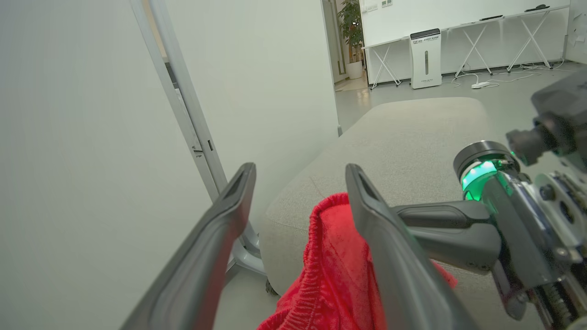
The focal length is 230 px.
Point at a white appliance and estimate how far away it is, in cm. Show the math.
Location: (424, 40)
Edges: (425, 31), (426, 86)
Size in pixels = sqrt((426 - 425)^2 + (86 - 31)^2) = 55 px
Physical size ≈ 65.5 cm
Distance from the camera = focal length * physical size / size in pixels = 230 * 65.5 / 55 = 273.9 cm
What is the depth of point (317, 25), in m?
1.22
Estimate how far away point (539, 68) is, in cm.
253.2
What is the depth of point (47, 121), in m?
0.41
